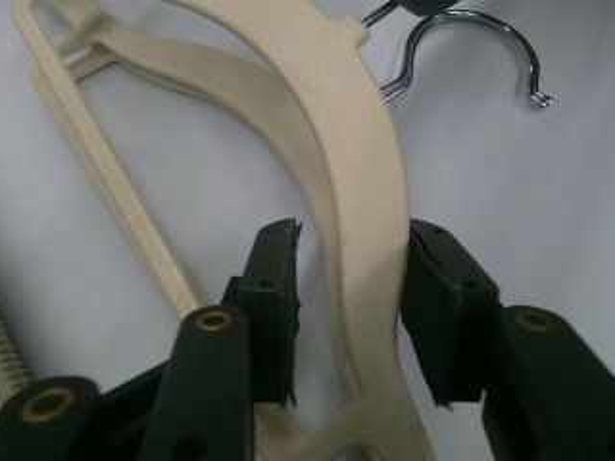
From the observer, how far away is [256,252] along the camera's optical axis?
0.09m

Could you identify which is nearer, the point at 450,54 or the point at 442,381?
the point at 442,381

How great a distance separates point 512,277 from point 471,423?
0.04 meters

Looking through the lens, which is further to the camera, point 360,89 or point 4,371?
point 4,371

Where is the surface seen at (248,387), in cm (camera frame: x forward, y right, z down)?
(5.7, -0.8, 2.1)

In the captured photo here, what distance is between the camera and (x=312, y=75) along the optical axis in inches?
3.29

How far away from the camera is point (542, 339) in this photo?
65 millimetres

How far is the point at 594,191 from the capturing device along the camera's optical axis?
0.14 meters

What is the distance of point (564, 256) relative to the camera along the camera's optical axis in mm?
130

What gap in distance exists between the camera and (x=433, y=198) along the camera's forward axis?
0.445 feet

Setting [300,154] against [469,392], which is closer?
[469,392]

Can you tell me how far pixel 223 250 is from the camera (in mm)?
130

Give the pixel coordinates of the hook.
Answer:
[462, 16]

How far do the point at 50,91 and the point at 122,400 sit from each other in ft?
0.42

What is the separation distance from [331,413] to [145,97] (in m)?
0.12

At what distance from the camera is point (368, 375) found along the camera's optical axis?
8.9 centimetres

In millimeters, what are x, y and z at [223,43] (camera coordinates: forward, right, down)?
(153, -31, -69)

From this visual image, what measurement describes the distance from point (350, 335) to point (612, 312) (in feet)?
0.30
